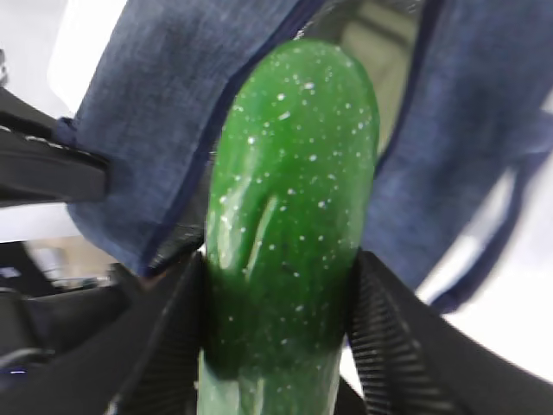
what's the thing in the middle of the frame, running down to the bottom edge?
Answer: a shiny green cucumber, possibly a toy
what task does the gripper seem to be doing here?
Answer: It seems to be moving a shiny green cucumber-like item into or out of a blue fabric container.
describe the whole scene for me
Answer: Black gripper fingers are around a glossy green cucumber-shaped object close to the camera. Behind it is a dark blue fabric item with darker trim and a greyish-green inside, out of focus. The surface around it is pale.
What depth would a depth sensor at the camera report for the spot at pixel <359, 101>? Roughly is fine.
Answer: 4 inches
